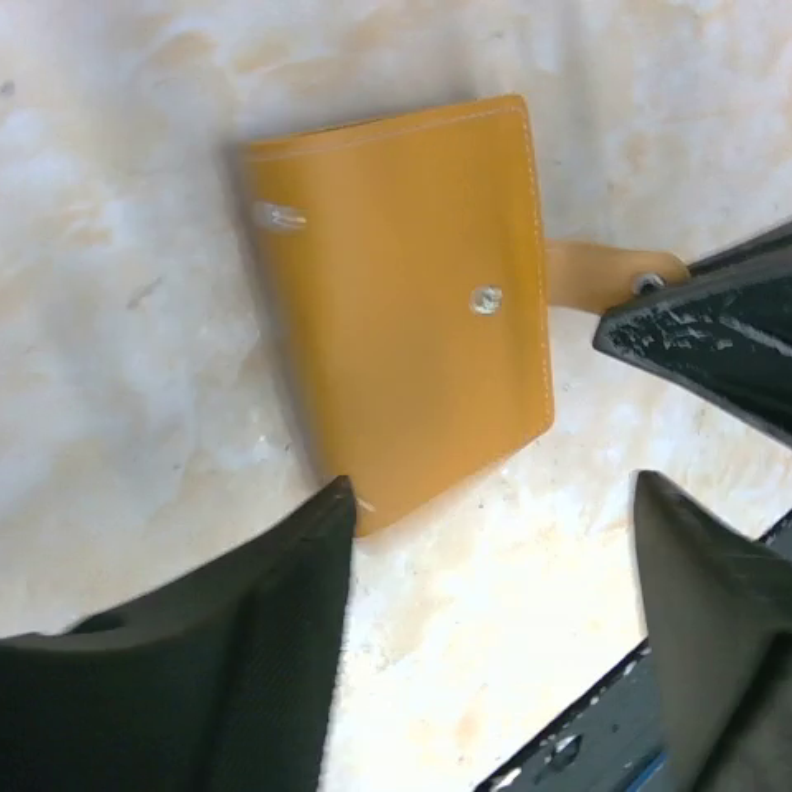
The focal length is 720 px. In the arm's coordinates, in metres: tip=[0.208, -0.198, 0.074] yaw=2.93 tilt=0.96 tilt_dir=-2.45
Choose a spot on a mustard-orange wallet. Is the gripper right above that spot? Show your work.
Mustard-orange wallet: at (413, 268)
Where the gripper would land: (368, 445)
Error right in the picture ≈ 0.013 m
Error up in the picture ≈ 0.046 m
Picture right, in the arm's axes = (cos(yaw), sin(yaw)) = (cos(2.93), sin(2.93)) = (-0.978, 0.210)
Picture up, in the arm's axes = (-sin(yaw), cos(yaw)) = (-0.210, -0.978)
Move = error right * picture right + error up * picture up = 0.013 * (-0.978, 0.210) + 0.046 * (-0.210, -0.978) = (-0.022, -0.042) m
Target = tip + move = (0.208, -0.198) + (-0.022, -0.042) = (0.186, -0.240) m
Length of the move = sqrt((-0.022)^2 + (-0.042)^2) = 0.047 m
Lined up (within 0.02 m)? 0.047 >= 0.02, so no
